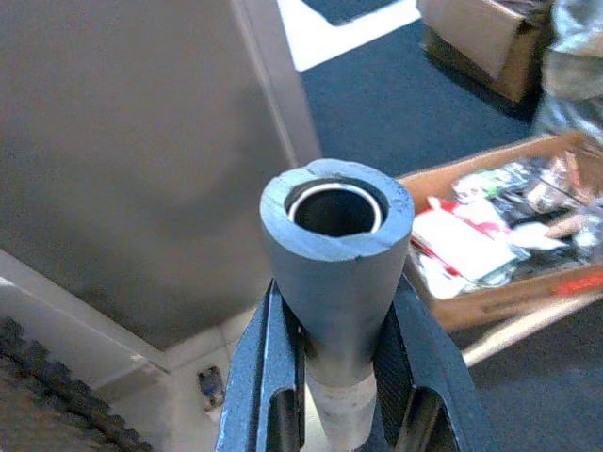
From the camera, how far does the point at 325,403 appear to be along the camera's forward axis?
0.366 ft

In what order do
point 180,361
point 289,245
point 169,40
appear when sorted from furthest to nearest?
point 180,361 > point 169,40 > point 289,245

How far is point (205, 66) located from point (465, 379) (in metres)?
0.538

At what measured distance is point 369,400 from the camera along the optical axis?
11.2 centimetres

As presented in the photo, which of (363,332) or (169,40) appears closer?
(363,332)

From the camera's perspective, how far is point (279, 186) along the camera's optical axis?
74mm

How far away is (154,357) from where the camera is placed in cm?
90.8

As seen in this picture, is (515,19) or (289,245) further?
(515,19)

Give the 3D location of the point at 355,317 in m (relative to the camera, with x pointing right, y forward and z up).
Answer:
(0.010, 0.072, -0.019)

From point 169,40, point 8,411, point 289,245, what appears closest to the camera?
point 289,245

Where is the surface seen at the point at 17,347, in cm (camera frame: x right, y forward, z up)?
(-40.4, 53.6, -18.4)

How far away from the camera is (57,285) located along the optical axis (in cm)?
69.2

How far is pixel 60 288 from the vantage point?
0.700 metres

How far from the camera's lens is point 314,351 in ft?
0.285

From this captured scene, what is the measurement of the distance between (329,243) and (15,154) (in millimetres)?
594

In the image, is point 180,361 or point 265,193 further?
point 180,361

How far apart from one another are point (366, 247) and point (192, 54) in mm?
521

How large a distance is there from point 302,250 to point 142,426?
3.487 ft

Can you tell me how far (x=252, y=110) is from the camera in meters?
0.599

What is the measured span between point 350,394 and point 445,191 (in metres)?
0.915

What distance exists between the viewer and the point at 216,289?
873 millimetres

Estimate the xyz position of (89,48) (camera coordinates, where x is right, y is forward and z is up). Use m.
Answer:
(-0.254, 0.453, 0.205)
